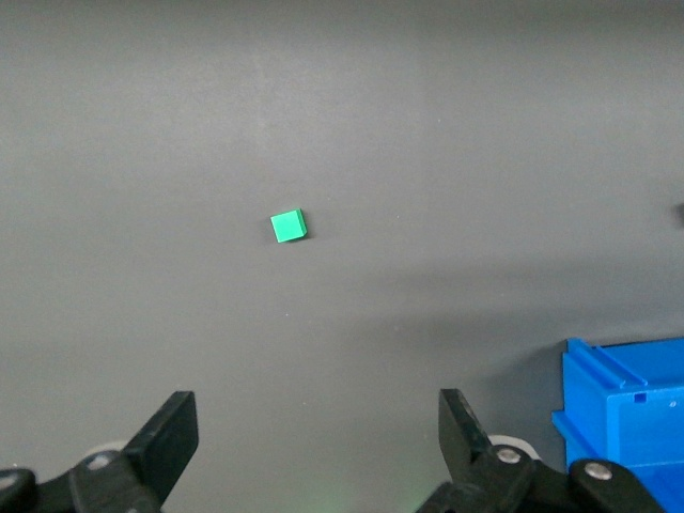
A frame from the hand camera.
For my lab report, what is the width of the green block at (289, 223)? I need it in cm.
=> about 4 cm
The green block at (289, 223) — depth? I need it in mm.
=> about 560 mm
